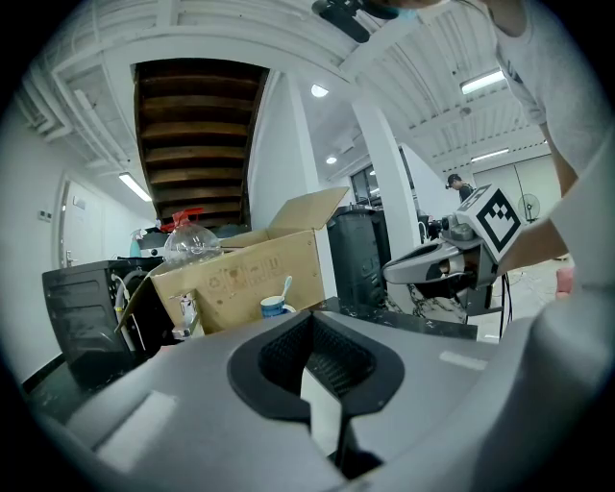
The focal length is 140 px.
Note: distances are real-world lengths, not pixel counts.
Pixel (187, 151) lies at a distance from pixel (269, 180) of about 98.6 cm.
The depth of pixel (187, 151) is 111.6 cm.
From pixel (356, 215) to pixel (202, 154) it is 169.2 cm.
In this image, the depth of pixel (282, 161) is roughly 103.9 cm.
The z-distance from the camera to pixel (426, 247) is 18.7 cm.
